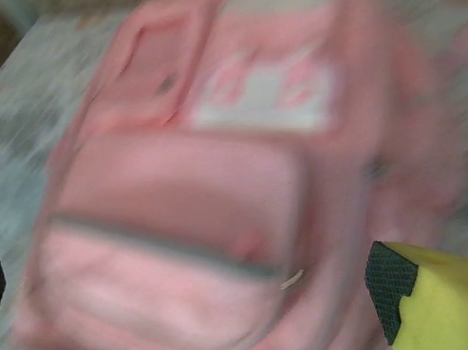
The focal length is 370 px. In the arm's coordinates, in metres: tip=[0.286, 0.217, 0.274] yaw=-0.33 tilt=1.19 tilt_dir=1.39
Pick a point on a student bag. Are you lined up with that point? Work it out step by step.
Student bag: at (233, 179)
Going straight down, the gripper lands: below the picture
Offset right in the picture ≈ -0.011 m
Offset up in the picture ≈ 0.105 m
Picture right, in the arm's axes = (cos(yaw), sin(yaw)) = (cos(-0.33), sin(-0.33)) = (0.946, -0.324)
Picture up, in the arm's axes = (-sin(yaw), cos(yaw)) = (0.324, 0.946)
Move = offset right × picture right + offset up × picture up = -0.011 × (0.946, -0.324) + 0.105 × (0.324, 0.946) = (0.024, 0.103) m
Target = tip + move = (0.286, 0.217) + (0.024, 0.103) = (0.310, 0.320) m
Distance to move = √(0.024² + 0.103²) = 0.106 m
Lined up (within 0.02 m)? 0.106 ≥ 0.02, so no
